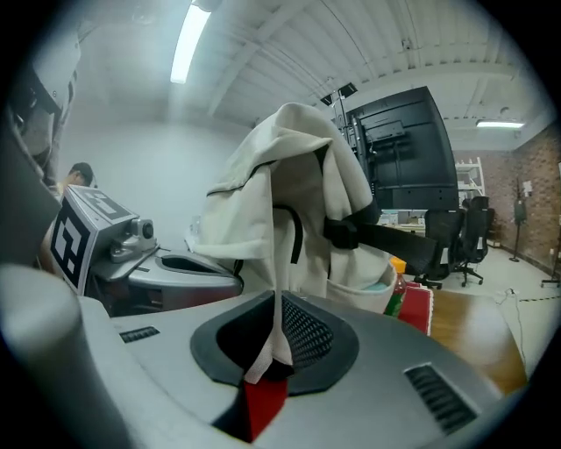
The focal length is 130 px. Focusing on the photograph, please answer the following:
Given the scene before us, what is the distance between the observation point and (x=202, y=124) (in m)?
1.78

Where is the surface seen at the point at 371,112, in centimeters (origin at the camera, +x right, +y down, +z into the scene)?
(59.2, -71.6, 60.9)

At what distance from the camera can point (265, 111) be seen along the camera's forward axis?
2201 millimetres

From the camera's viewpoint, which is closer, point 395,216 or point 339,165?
point 339,165

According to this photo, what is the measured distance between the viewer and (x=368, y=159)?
0.62 metres

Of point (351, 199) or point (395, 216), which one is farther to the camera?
point (395, 216)

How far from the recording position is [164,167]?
150.2cm

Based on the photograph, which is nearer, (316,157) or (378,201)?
(316,157)

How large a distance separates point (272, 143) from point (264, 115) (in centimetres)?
308.6

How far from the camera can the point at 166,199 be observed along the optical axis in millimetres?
1564

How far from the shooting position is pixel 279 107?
2105 mm

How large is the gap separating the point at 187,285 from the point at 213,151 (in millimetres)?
2490

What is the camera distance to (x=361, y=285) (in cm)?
13.0

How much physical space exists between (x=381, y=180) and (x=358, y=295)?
0.78 m

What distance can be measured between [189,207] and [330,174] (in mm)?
2199

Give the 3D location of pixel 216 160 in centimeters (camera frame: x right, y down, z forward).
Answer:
(-106.8, -105.7, 201.4)

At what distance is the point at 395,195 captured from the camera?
579mm

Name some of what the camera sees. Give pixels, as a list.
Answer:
- bag [281,193]
